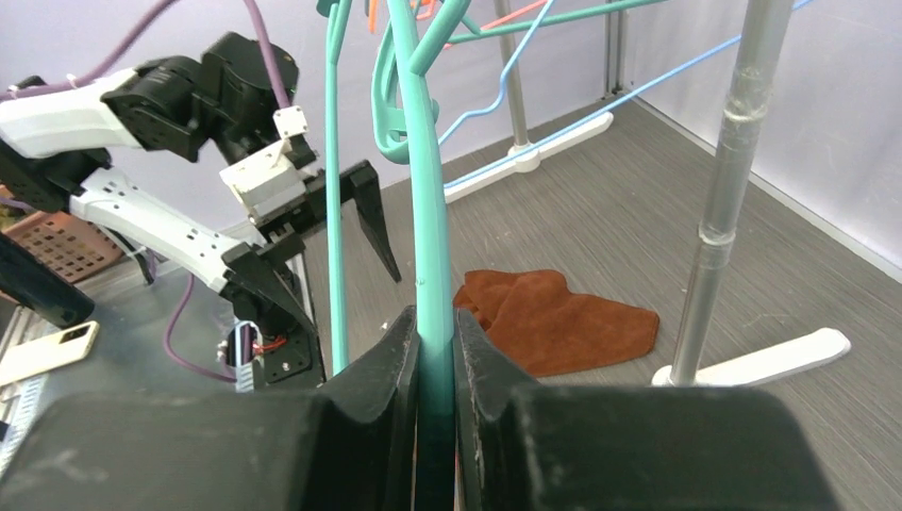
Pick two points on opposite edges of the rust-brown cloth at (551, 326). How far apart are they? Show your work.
True size ≈ 24.0 cm
Endpoints: (460, 288), (630, 359)
Size in the image = √((630 - 460)² + (359 - 288)²) = 184 px
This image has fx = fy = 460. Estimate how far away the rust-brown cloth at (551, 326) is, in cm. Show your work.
Depth = focal length · true size / size in the image = 460 · 24.0 / 184 = 60.0 cm
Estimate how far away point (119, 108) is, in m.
0.397
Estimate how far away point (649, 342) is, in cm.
56.2
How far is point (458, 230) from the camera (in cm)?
78.4
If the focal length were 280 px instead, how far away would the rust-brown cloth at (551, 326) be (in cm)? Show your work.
Depth = focal length · true size / size in the image = 280 · 24.0 / 184 = 36.5 cm
